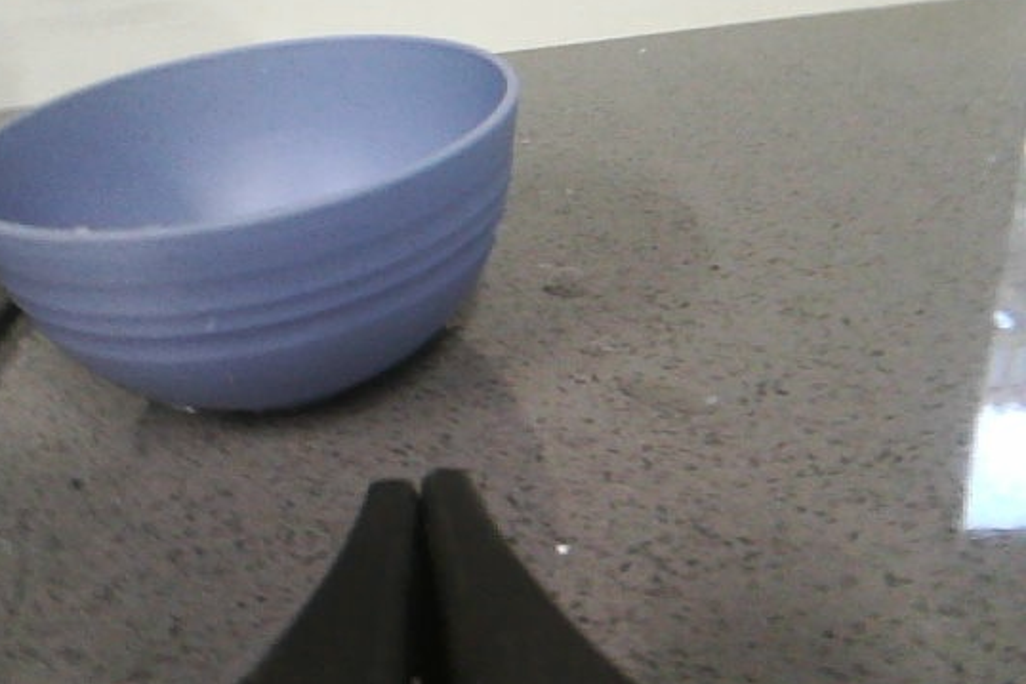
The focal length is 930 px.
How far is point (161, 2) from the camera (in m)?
0.552
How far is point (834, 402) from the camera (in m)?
0.228
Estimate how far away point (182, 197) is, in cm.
31.0
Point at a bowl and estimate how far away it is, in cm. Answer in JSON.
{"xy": [239, 229], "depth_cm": 18.3}
